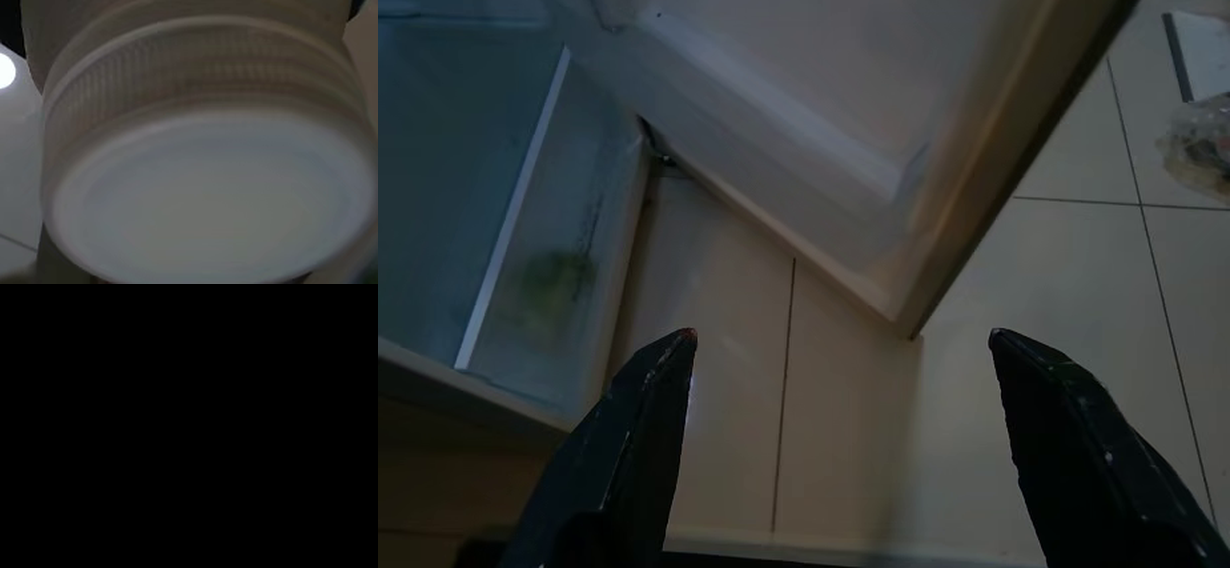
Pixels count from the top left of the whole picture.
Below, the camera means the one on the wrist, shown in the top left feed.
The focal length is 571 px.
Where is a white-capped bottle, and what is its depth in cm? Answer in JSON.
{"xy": [190, 37], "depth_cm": 5.6}
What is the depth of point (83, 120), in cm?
5.7
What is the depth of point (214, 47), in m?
0.055
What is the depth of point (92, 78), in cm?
5.8
